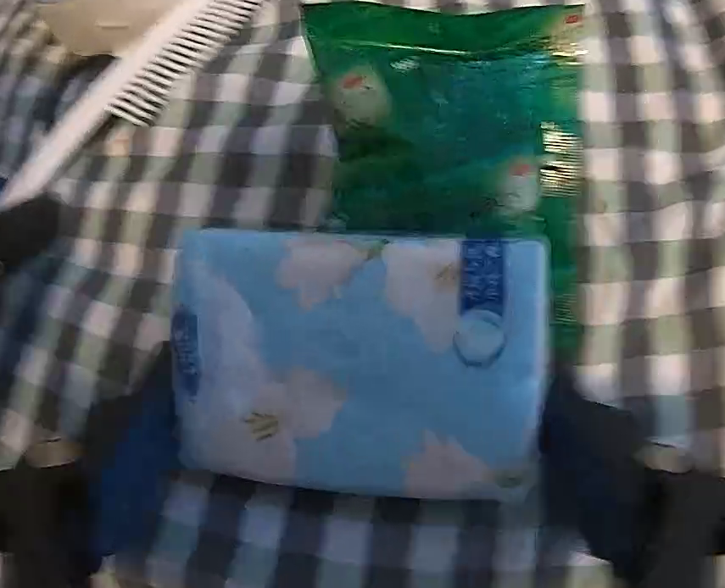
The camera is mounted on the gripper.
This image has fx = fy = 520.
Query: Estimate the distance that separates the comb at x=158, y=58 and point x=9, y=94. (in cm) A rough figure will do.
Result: That's roughly 8 centimetres.
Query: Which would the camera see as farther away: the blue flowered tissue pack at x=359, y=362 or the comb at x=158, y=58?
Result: The comb, by depth.
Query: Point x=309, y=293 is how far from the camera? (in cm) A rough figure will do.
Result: Its depth is about 10 centimetres.
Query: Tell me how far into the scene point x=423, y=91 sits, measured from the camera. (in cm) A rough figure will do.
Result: Depth: 11 centimetres.
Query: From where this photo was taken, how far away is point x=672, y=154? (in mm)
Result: About 123 millimetres.
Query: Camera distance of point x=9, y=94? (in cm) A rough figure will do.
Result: 17 centimetres from the camera.
